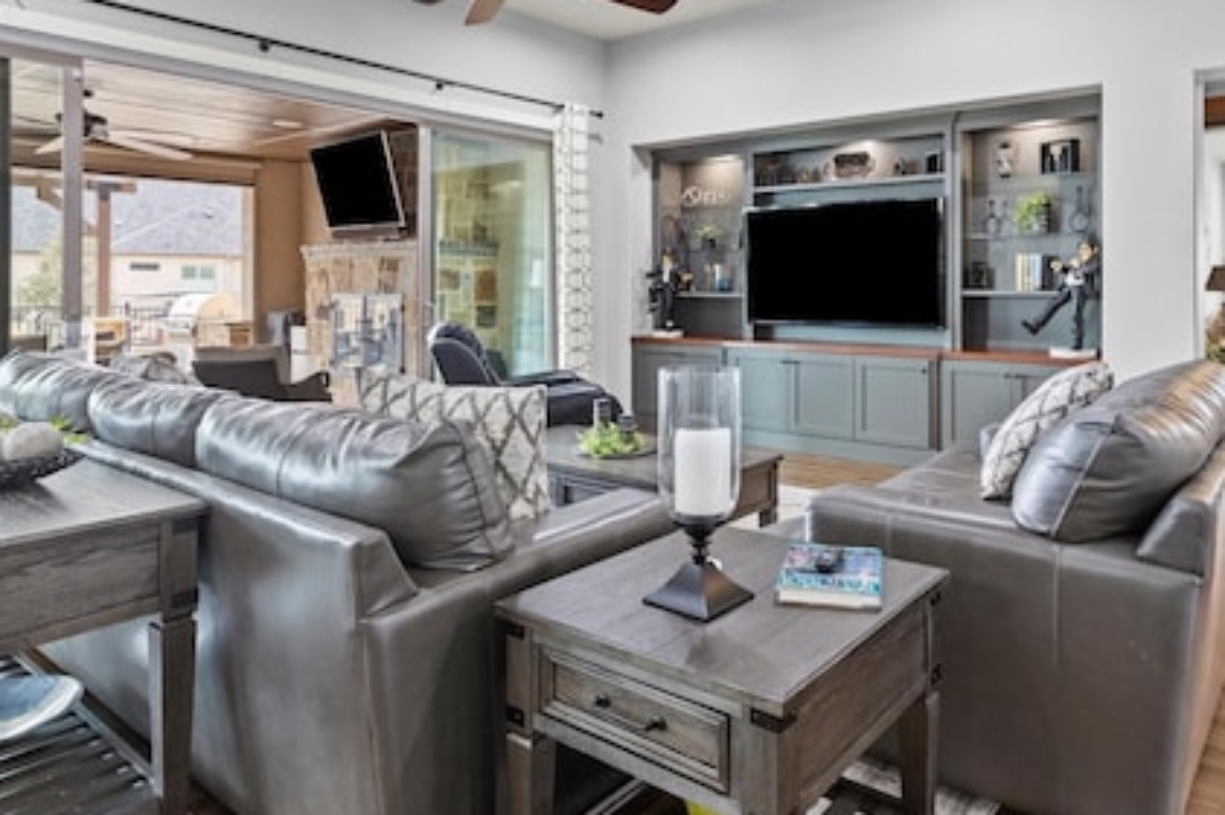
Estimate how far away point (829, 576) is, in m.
1.614
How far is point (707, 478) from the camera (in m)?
1.521
